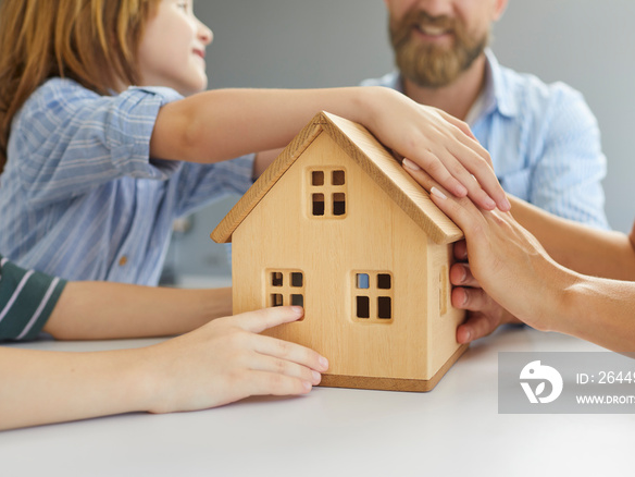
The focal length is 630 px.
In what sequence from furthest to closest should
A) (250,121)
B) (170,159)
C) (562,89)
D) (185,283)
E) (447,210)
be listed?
(185,283)
(562,89)
(170,159)
(250,121)
(447,210)

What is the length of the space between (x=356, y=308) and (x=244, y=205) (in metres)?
0.17

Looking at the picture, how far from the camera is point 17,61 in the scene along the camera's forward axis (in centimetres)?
128

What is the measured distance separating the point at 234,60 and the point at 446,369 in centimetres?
297

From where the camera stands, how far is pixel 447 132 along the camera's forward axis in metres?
0.70

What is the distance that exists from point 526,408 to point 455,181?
0.24 m

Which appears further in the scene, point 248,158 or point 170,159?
point 248,158

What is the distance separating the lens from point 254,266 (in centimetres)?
70

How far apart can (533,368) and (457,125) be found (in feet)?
0.96

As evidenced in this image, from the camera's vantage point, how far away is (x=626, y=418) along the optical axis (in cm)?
55

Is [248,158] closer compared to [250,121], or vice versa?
[250,121]

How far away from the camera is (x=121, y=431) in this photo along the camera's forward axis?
538 millimetres

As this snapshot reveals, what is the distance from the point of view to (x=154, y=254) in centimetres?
136

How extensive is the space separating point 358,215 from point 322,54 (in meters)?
2.65

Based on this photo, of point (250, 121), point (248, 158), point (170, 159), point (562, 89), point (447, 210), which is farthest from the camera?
point (562, 89)

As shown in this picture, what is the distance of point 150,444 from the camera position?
505mm

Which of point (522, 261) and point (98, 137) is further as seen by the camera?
point (98, 137)

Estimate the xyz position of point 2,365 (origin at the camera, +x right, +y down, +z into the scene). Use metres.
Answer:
(-0.27, 0.11, 0.55)

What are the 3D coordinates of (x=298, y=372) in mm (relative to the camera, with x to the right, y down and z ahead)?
(-19, 135, 629)

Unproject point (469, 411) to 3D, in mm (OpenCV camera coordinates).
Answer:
(139, 158, 575)

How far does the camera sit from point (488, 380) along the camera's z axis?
673mm

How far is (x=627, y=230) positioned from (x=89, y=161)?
7.37 feet

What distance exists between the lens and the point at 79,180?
1.07 meters
